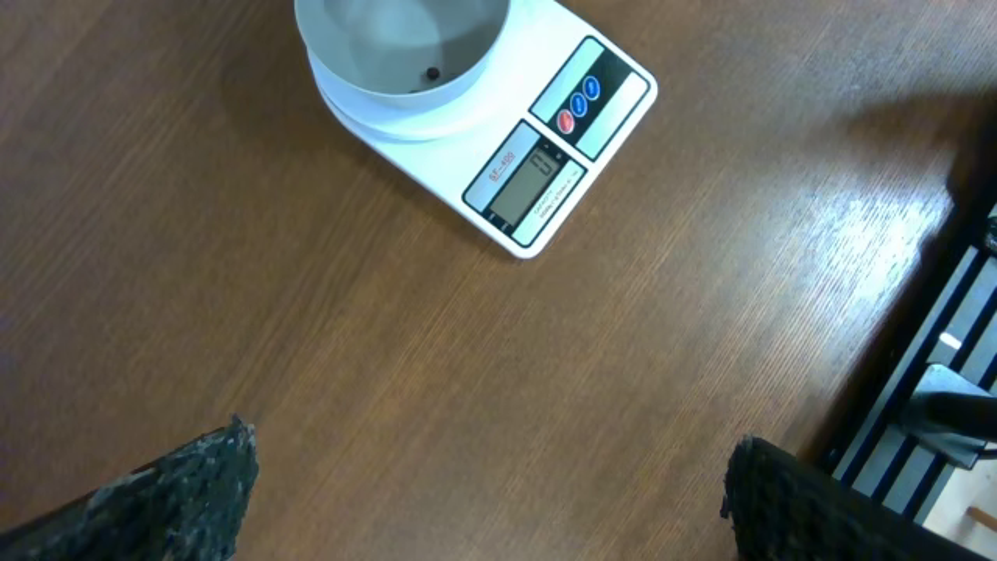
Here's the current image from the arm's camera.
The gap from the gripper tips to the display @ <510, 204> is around 25 centimetres.
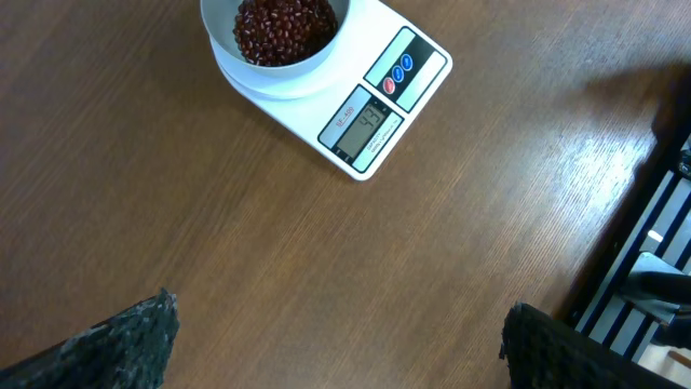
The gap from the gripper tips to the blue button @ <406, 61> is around 30 centimetres.
